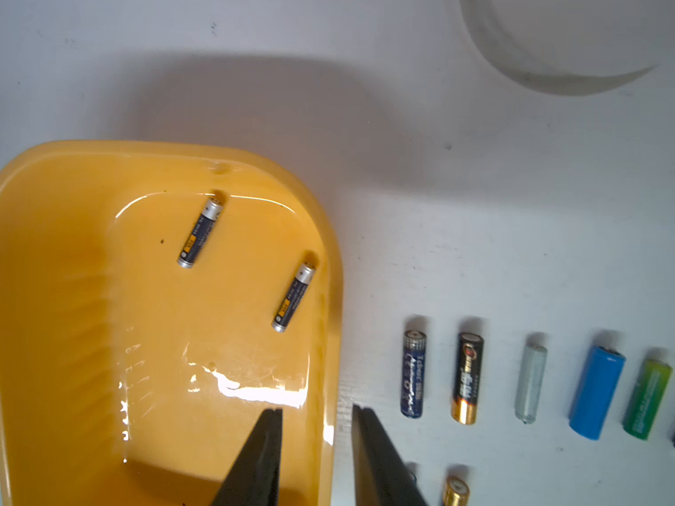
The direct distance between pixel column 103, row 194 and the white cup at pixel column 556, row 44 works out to 25.7 cm.
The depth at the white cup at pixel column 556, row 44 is 16.7 cm.
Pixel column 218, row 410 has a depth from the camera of 19.6 cm.
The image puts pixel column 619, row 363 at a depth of 17.8 cm.
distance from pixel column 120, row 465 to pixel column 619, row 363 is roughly 31.8 cm
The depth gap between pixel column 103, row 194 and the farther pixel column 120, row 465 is 3.8 cm.
